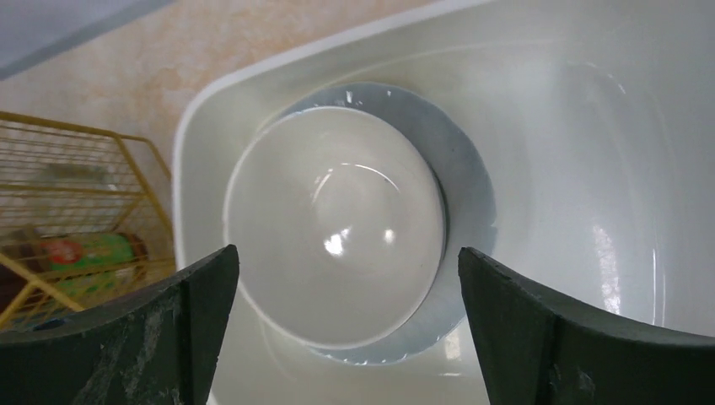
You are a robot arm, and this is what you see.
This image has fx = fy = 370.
From where the picture was taken, the spot at (138, 218) is about 40 cm away.
Of the two, the spot at (554, 351) and the spot at (623, 25), the farther is the spot at (623, 25).
The spot at (146, 353) sits 8 cm from the camera.
Taking the spot at (689, 32) as the reference, the spot at (514, 157) is farther away by 6 cm.
The distance from the camera to the spot at (664, 121) comes out to 22 cm.
